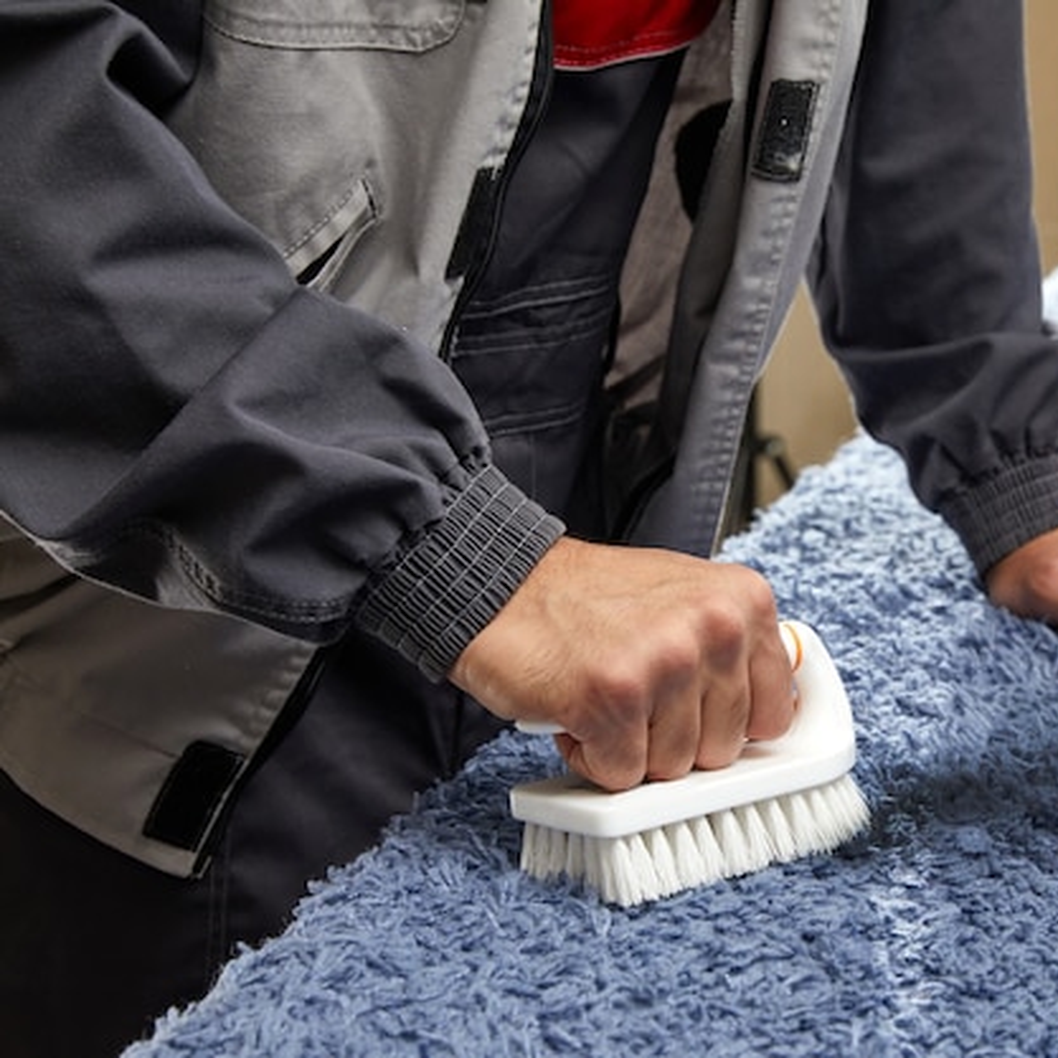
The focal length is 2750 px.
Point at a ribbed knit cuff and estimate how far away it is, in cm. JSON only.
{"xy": [460, 574], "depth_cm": 100.8}
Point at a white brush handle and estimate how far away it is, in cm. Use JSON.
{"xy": [719, 787], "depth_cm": 101.3}
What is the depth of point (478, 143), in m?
1.10
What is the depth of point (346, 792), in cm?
121.9
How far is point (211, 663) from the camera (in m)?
1.13
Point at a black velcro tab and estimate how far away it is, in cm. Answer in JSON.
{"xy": [194, 795], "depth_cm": 115.1}
